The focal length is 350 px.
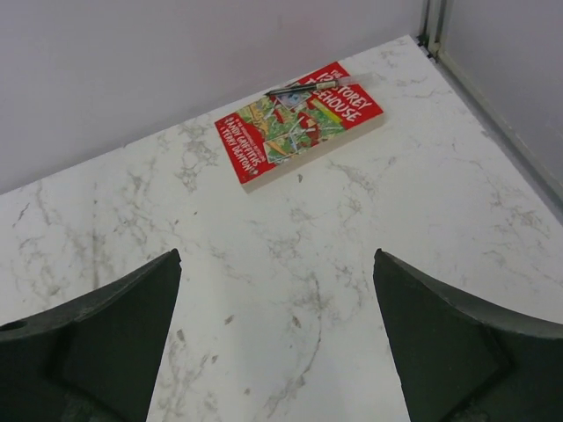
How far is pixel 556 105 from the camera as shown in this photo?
0.346 metres

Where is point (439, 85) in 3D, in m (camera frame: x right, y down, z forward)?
(0.208, -0.164, 0.444)

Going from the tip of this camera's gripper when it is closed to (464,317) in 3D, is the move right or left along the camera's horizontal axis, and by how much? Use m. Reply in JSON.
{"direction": "right", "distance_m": 0.045}

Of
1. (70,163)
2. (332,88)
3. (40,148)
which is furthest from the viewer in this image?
(70,163)

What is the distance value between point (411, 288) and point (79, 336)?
0.091 meters

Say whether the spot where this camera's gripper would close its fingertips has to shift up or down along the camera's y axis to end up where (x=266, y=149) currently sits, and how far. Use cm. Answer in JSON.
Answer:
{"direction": "up", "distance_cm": 9.9}

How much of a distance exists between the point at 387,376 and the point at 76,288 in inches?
15.02

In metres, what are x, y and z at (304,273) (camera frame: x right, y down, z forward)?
(0.027, 0.067, 0.372)

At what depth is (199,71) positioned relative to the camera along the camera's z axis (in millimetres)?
475

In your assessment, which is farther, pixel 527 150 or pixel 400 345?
pixel 527 150

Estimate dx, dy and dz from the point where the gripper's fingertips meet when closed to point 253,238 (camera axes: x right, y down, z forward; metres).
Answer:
(-0.029, 0.011, 0.258)

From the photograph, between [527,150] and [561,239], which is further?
[527,150]

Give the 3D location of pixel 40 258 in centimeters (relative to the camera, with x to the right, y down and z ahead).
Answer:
(-33.4, 6.6, 47.4)

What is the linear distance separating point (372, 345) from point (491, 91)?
34.9 cm

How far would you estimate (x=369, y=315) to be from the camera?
1.104 ft

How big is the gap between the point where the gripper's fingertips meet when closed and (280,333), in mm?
225

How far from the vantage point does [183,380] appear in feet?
1.150

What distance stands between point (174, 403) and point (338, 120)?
1.204 ft

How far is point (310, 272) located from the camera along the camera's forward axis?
0.372 m

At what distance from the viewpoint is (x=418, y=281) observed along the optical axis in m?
0.107

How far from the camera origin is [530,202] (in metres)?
0.349

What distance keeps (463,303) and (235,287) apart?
31.7 cm

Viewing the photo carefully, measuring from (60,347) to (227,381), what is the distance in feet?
1.003

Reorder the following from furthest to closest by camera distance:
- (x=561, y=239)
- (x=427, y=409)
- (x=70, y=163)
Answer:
(x=70, y=163) > (x=561, y=239) > (x=427, y=409)

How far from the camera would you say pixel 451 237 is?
13.85 inches

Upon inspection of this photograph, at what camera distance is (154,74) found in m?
0.461

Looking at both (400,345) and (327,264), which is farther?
(327,264)
